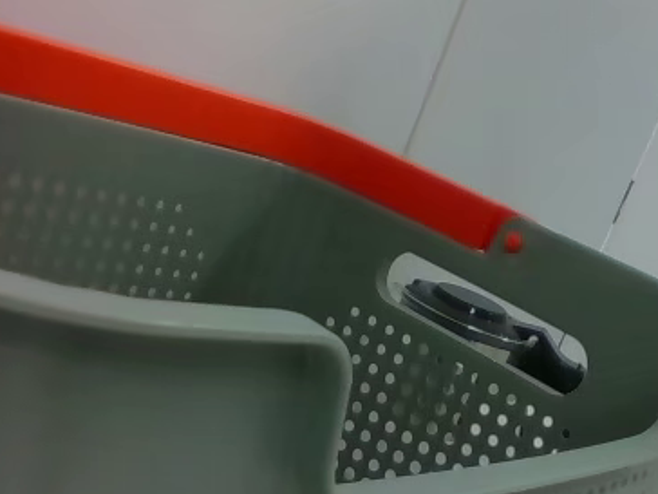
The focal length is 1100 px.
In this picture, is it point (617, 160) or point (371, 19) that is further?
point (617, 160)

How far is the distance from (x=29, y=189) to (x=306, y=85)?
18.5 centimetres

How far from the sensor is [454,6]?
0.646 meters

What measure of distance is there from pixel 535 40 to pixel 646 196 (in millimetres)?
289

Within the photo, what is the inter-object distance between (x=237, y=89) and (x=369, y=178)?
79 millimetres

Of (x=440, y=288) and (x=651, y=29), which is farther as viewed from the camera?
(x=651, y=29)

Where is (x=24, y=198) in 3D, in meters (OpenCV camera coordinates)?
(-0.115, -0.018, 0.433)

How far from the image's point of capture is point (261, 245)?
526 mm

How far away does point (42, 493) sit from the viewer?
15.9 centimetres

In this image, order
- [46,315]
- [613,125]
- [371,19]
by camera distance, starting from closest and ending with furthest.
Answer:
[46,315], [371,19], [613,125]

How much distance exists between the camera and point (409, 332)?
50.4 centimetres

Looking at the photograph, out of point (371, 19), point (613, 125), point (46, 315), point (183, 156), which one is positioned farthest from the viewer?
point (613, 125)

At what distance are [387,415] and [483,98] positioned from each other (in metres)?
0.279

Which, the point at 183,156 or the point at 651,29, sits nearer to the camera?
the point at 183,156

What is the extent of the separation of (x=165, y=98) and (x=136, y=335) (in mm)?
324

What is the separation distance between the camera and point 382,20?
0.602 meters

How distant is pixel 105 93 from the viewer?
44.6 centimetres

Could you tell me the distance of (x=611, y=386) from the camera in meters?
0.435

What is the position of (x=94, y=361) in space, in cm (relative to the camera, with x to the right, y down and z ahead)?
(-3.2, 1.6, 15.2)

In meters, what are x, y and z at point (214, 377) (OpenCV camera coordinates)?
(-0.017, 0.020, 0.168)

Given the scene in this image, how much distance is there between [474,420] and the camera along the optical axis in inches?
18.80

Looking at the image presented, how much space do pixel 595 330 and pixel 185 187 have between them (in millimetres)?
187

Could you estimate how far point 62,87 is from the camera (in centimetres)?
43.1
